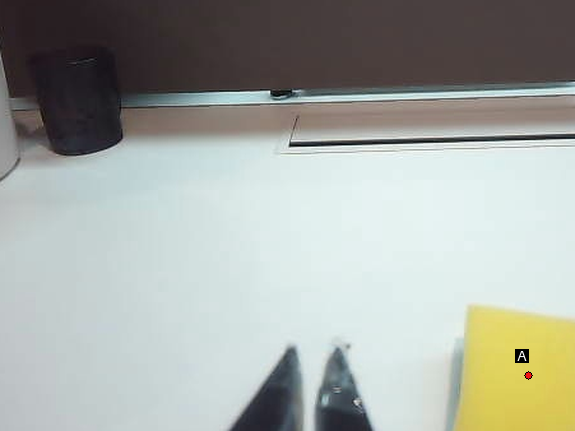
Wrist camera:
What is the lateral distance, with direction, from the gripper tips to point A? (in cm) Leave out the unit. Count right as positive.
8.1

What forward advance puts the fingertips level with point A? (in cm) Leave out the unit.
12.1

